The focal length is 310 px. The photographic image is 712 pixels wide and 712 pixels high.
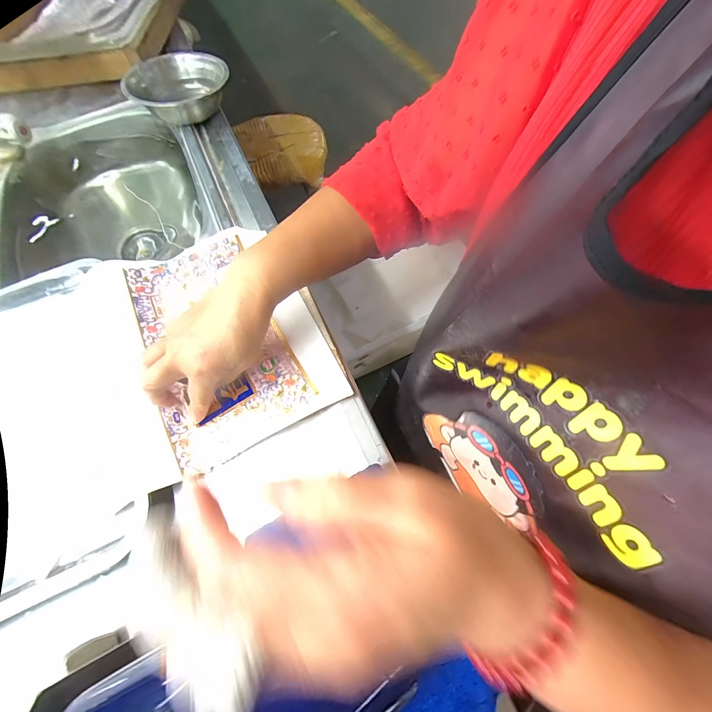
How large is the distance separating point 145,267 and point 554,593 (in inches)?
19.27

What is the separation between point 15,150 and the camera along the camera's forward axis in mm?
540

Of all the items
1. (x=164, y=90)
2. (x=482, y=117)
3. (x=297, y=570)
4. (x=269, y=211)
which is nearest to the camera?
(x=297, y=570)

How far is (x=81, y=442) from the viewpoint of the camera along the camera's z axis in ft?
1.323

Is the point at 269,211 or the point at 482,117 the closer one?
the point at 482,117

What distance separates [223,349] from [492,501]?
0.250 m

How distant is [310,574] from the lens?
0.309ft

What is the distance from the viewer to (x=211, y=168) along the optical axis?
19.05 inches

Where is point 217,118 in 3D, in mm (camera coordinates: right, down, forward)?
(-235, -402, 528)

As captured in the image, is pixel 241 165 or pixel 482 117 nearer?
pixel 482 117

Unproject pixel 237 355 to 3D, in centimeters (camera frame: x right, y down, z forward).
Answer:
(-10.2, -0.1, 26.9)

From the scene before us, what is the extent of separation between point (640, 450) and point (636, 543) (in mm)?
45

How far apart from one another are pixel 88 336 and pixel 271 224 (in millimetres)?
283

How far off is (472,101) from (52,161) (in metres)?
0.744

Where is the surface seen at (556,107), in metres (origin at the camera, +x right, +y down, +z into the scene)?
(0.105, -0.130, 0.164)

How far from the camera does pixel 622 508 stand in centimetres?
15.4

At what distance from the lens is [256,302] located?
10.24 inches

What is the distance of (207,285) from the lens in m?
0.380

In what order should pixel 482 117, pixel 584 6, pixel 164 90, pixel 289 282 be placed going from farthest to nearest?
pixel 164 90 → pixel 289 282 → pixel 482 117 → pixel 584 6

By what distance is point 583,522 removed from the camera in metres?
0.171

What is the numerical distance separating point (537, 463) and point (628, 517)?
47 millimetres

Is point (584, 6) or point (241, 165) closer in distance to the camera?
point (584, 6)

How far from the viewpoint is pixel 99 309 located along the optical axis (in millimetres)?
403
